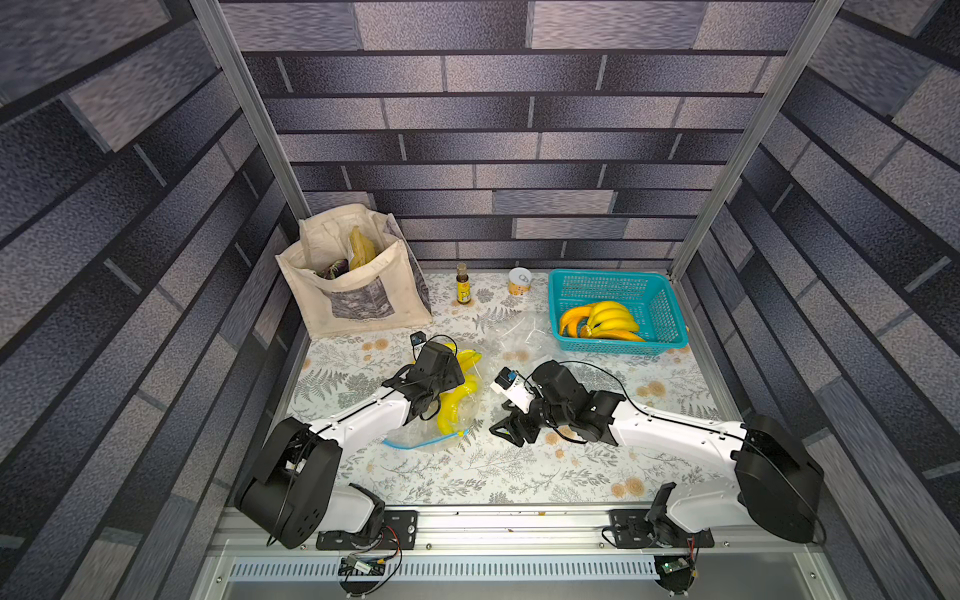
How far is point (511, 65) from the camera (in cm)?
80.6
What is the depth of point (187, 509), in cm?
68.0
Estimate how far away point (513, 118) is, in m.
0.892
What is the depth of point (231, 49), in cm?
75.0
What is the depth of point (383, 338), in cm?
107.4
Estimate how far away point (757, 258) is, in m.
0.897
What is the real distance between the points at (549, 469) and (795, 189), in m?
0.822
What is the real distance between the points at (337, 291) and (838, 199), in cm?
105.1
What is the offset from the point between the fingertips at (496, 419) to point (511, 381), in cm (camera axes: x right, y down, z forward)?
2.8, -10.1, -8.7
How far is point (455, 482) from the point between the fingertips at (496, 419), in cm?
17.5
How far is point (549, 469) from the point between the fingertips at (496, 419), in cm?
18.2
